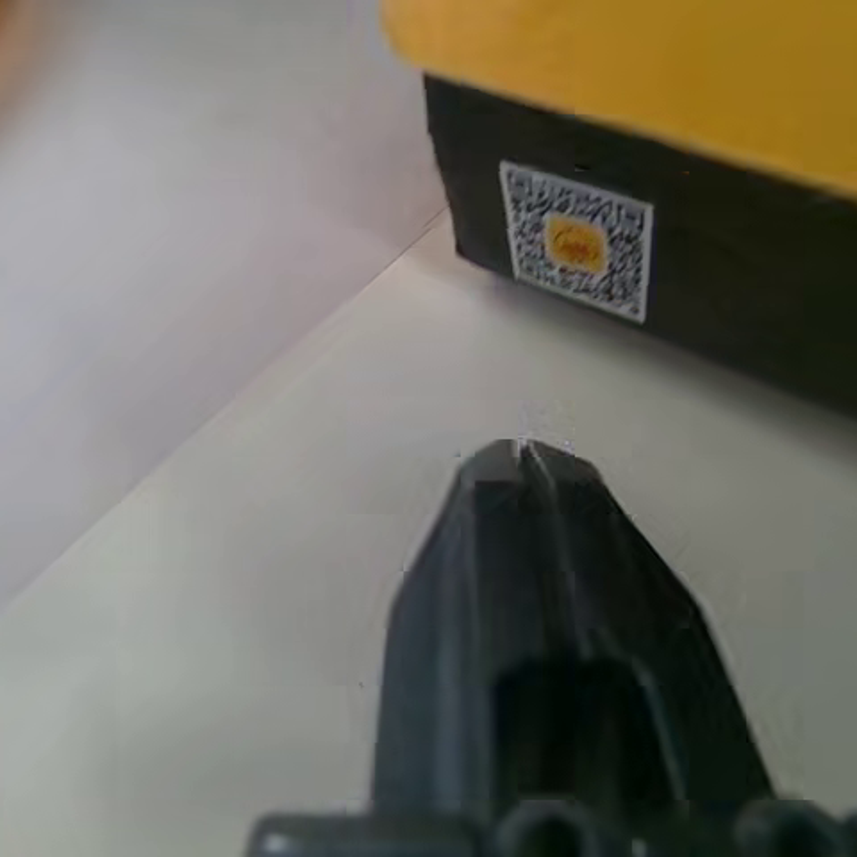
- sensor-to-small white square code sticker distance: 4.4 inches.
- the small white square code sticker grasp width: 1.0 inches.
